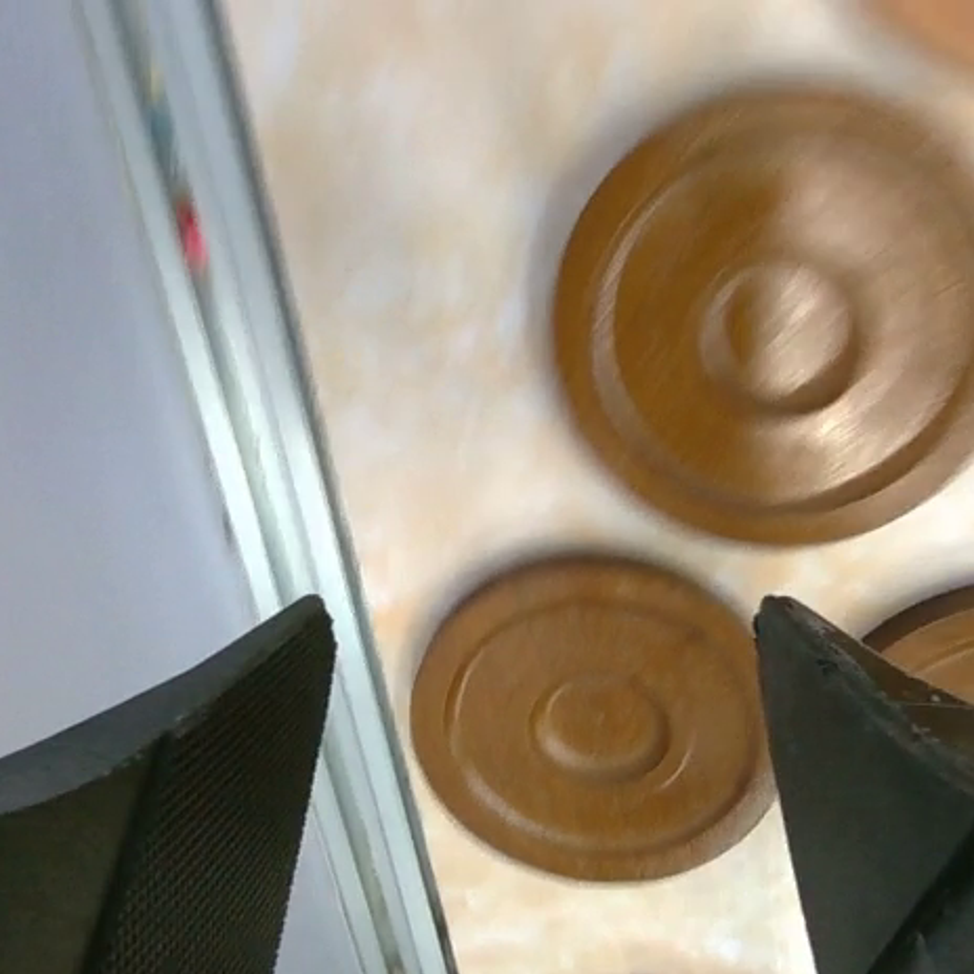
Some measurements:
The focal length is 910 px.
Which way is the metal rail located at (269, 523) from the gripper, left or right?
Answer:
For the metal rail located at (269, 523), it's left.
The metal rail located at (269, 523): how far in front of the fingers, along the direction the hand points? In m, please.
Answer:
Still 0.101 metres.
